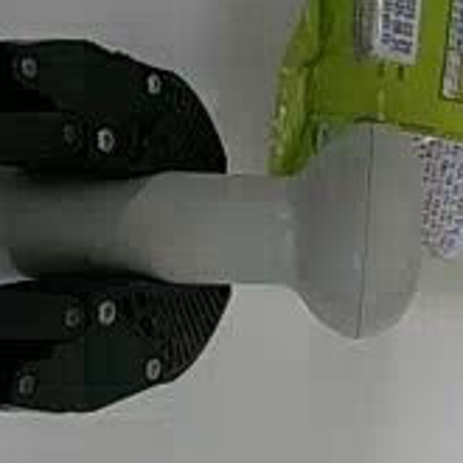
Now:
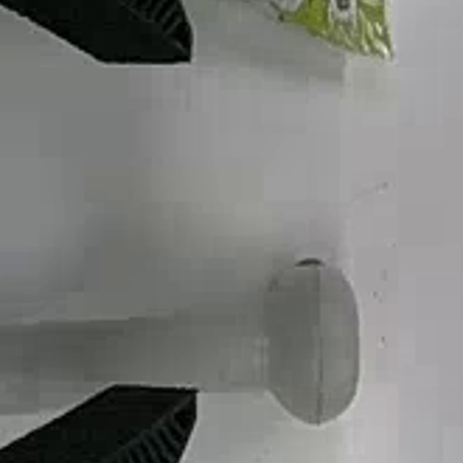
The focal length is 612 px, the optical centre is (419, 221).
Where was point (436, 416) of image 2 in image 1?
out of view
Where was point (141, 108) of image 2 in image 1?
[451, 341]
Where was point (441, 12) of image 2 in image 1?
out of view
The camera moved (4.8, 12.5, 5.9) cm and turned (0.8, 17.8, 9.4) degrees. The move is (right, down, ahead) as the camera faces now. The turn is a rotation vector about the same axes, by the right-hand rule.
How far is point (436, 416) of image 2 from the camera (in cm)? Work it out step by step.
Same point in image 1: out of view, so can't triangulate
Depth ≈ 36.5 cm
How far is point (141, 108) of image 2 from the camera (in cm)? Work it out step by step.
Same point in image 1: (451, 341)
Lens distortion: small
Without the rotation = (451, 341) rotated by (-0.8, -17.8, -9.4) degrees = (279, 362)
Parallax in y = 362 − 108 = 254 px
Pixels from centre = 362 − 221 = 141 px
Depth = (focal length × move down − pixels from centre × move ahead) / parallax = (612 × 12.5 − 141 × 5.9) / 254 = (7650 − 831.9) / 254 = 6818.1 / 254 = 26.8 cm
